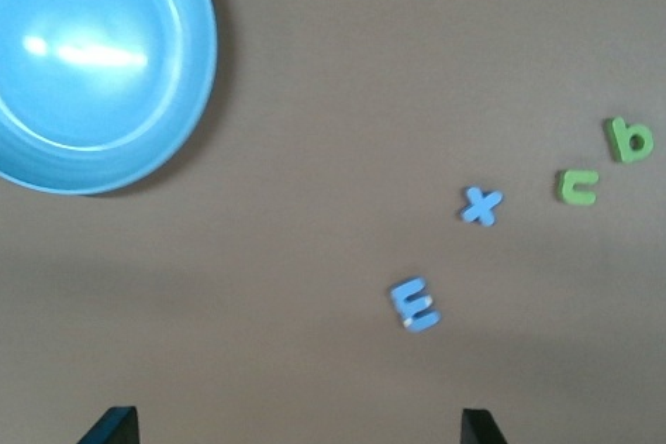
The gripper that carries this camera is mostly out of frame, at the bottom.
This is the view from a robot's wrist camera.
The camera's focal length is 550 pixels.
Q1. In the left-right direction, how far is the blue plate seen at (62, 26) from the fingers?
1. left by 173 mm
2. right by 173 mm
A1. 1.

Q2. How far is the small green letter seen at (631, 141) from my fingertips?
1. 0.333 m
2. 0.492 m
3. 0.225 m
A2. 1.

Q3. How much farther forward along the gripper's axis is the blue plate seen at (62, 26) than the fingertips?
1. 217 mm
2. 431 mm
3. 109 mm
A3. 1.

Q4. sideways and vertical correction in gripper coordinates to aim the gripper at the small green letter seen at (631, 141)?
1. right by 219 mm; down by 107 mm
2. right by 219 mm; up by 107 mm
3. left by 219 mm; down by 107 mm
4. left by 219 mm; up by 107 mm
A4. 2.

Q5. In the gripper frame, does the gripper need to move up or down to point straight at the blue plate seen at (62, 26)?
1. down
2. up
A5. 2.

